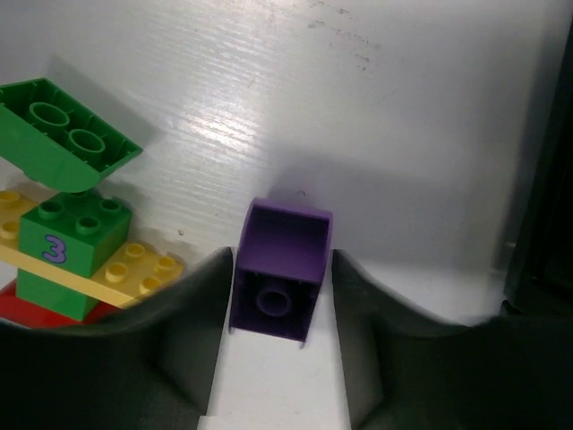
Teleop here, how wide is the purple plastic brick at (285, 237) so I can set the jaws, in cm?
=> 3.3 centimeters
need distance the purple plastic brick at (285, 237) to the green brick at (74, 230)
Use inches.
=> 3.4 inches
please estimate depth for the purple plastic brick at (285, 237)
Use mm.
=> 139 millimeters
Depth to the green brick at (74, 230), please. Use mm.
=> 144 millimeters
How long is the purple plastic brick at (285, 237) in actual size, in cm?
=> 5.6 centimeters
